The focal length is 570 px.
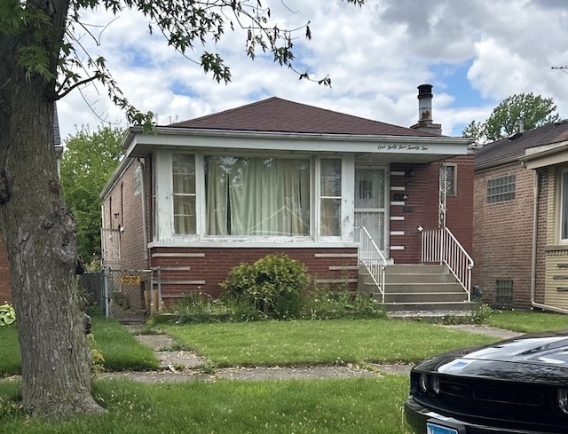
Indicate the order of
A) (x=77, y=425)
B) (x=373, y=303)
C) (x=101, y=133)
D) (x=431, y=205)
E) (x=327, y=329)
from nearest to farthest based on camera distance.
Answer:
(x=77, y=425) < (x=327, y=329) < (x=373, y=303) < (x=431, y=205) < (x=101, y=133)

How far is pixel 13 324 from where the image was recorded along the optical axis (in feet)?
30.0

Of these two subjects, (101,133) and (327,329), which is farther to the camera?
(101,133)

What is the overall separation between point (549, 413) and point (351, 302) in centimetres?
868

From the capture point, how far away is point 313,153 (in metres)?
11.7

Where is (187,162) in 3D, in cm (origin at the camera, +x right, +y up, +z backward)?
(-193, 109, -1141)

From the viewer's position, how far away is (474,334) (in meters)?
8.61

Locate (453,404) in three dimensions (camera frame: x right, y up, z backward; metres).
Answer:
(0.86, -0.94, -2.87)

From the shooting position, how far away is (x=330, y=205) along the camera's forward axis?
12008 millimetres

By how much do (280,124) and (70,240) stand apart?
8220 millimetres

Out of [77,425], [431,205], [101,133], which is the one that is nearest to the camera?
[77,425]

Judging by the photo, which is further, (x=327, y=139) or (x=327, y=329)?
(x=327, y=139)

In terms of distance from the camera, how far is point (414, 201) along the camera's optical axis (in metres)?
13.2

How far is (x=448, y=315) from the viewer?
10609mm

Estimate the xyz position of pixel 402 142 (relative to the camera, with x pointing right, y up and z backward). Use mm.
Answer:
(2439, 1535, -11703)

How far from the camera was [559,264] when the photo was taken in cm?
1226

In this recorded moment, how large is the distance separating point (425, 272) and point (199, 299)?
483 centimetres

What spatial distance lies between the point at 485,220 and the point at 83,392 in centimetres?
1364

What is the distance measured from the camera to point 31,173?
4.04 m

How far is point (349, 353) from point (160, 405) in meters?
2.85

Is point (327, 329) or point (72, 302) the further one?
point (327, 329)

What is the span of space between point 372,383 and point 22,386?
2940 millimetres

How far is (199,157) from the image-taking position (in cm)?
1138
